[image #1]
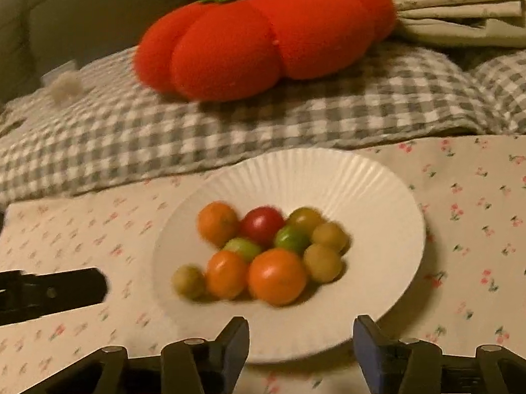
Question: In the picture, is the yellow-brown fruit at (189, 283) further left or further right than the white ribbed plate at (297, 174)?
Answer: left

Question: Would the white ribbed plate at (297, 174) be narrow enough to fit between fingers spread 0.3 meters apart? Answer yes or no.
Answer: Yes.

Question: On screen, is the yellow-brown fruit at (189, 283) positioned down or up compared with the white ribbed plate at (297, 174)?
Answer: down

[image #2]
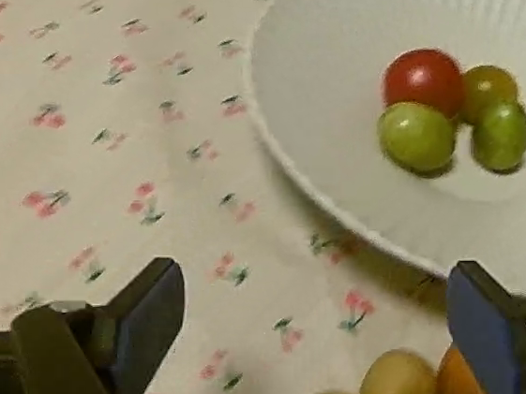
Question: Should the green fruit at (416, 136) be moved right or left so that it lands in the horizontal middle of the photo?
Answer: left

